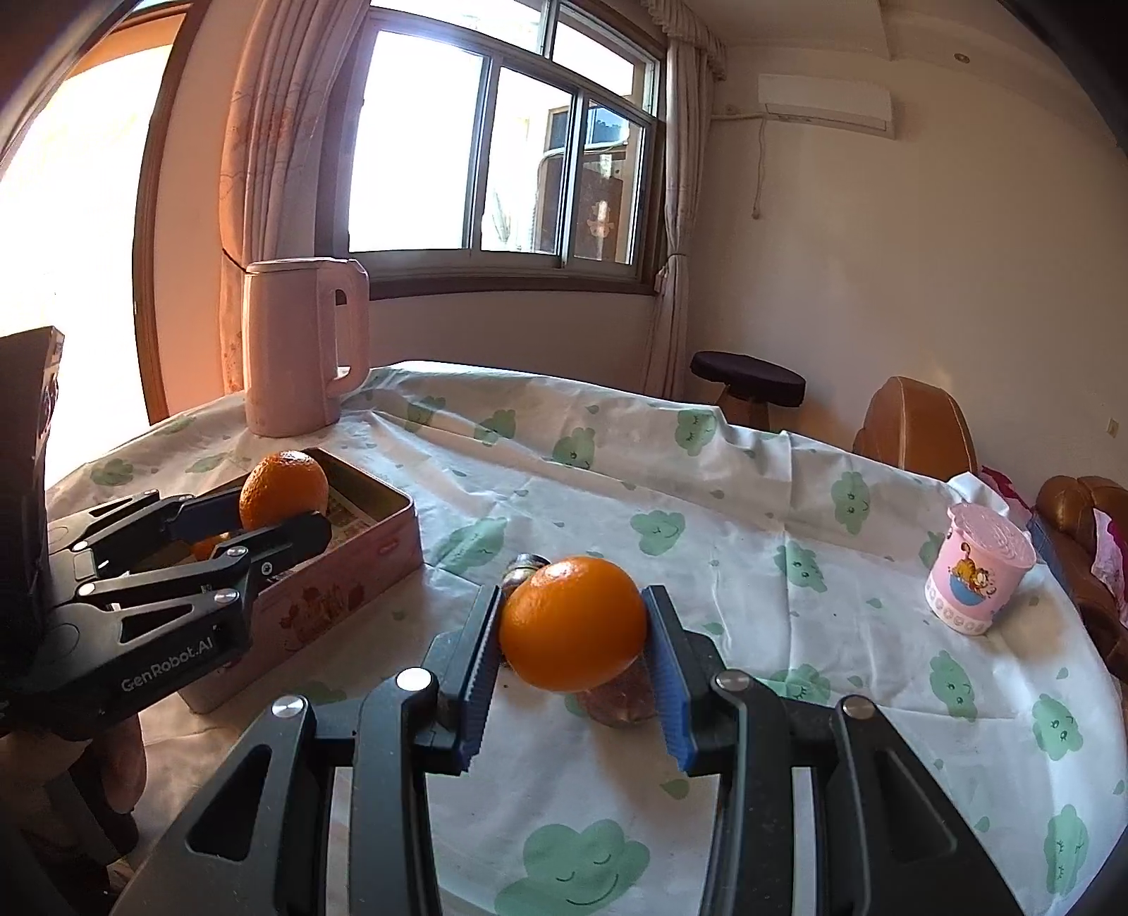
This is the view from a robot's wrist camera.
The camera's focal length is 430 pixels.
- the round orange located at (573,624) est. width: 37 mm
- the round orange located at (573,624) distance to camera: 98 mm
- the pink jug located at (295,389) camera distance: 437 mm
